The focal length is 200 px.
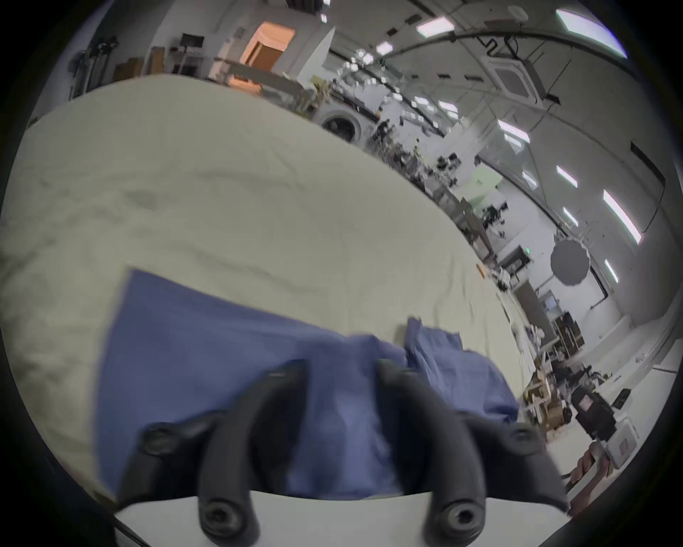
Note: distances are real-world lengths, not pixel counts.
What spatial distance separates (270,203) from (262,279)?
11.4 cm

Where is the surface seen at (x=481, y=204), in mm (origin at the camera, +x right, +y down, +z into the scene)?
(3612, -1807, 4237)

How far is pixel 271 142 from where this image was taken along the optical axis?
349mm

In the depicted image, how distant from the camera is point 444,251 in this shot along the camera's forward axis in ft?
1.824

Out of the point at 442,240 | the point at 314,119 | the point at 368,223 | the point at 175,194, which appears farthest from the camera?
the point at 314,119

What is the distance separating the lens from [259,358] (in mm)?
93

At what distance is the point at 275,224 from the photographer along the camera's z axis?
21.0 cm

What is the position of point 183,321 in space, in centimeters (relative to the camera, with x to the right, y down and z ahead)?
(-10.4, 3.2, 10.4)

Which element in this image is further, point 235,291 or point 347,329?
point 347,329

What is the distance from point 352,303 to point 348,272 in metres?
0.042

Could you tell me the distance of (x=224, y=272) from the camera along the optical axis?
0.468 feet

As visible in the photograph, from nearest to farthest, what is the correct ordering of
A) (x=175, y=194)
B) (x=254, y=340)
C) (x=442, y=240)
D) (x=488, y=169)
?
(x=254, y=340), (x=175, y=194), (x=442, y=240), (x=488, y=169)

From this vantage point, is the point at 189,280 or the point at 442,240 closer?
the point at 189,280

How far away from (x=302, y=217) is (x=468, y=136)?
8.090m

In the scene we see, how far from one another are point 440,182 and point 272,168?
219.02 inches

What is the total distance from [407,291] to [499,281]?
2.099 meters

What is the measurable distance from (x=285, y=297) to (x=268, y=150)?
31.0 centimetres

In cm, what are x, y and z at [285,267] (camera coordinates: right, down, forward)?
(-5.3, -0.5, 18.2)

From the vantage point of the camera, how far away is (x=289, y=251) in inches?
7.83

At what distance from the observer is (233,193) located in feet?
0.649

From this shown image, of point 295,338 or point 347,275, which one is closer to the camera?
point 295,338

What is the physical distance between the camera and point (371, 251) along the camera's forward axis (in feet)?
0.967

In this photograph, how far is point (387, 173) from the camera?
855 mm
